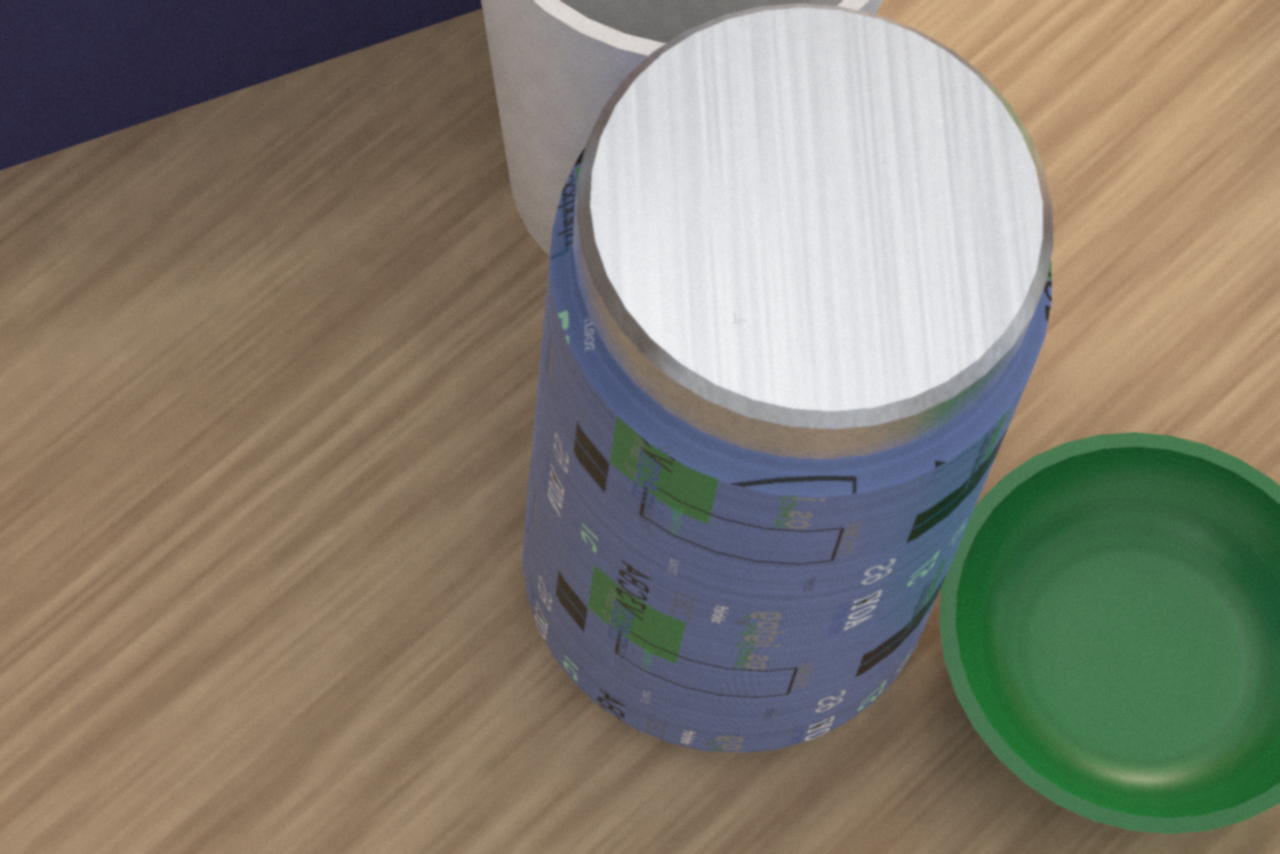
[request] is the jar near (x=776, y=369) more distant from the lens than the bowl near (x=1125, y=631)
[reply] nope
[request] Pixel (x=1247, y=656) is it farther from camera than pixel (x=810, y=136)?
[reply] yep
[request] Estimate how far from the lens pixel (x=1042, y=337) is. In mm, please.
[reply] 499 millimetres
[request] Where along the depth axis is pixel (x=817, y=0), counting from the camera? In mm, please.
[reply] 611 millimetres
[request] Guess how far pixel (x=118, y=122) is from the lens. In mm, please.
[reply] 645 millimetres
